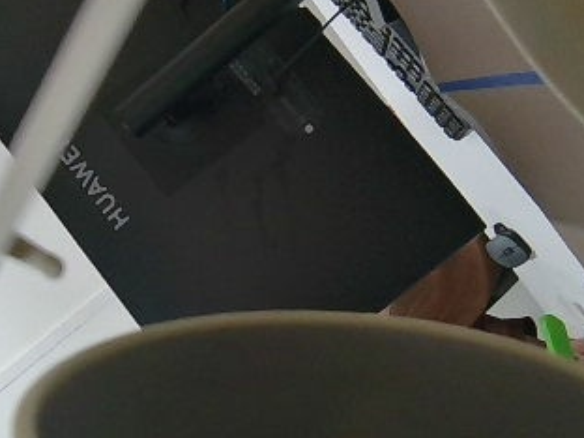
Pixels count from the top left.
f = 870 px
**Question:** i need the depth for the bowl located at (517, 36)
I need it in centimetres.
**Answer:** It's about 19 cm away.

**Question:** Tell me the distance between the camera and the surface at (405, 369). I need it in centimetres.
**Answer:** It's 14 cm away.

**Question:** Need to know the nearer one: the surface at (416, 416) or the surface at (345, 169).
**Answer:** That would be the surface at (416, 416).

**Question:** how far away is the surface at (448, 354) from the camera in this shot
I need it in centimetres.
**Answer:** Maybe 14 cm.

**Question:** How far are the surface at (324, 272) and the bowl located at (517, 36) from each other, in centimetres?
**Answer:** About 63 cm, straight-line.

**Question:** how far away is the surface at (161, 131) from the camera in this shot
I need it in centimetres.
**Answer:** Roughly 85 cm.

